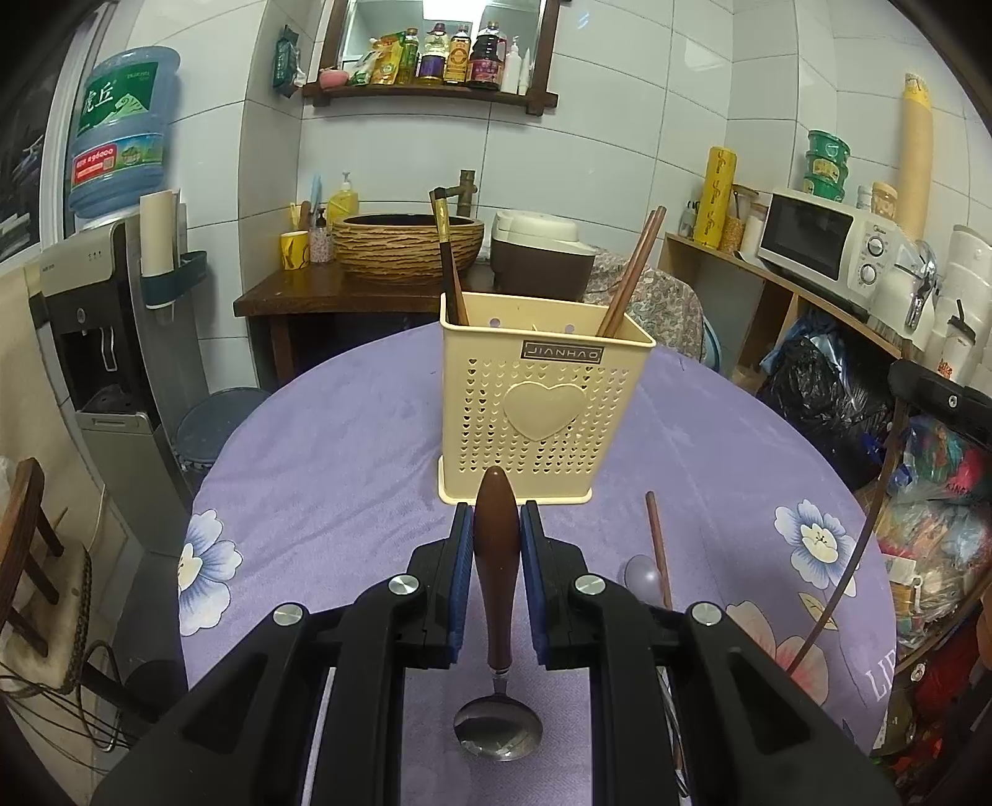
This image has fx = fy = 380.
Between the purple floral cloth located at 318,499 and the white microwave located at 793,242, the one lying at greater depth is the white microwave.
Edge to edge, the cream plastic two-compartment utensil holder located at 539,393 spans 12.8 centimetres.
